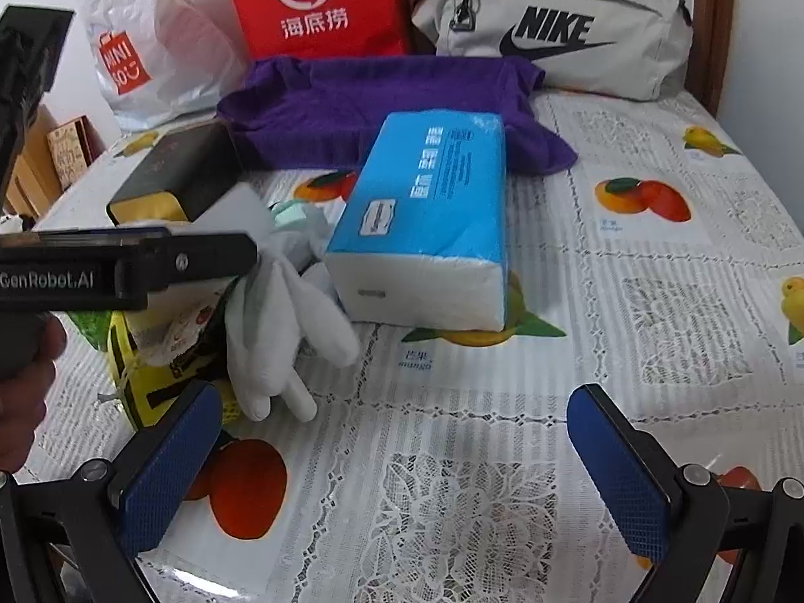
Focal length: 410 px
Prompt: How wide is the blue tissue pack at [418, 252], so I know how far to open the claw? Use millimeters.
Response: About 84 millimeters across.

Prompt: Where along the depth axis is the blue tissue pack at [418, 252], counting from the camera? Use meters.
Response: 0.19 meters or so.

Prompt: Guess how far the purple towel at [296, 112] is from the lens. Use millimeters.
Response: Depth: 448 millimeters.

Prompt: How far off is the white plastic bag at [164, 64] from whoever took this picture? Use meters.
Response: Looks like 0.45 meters.

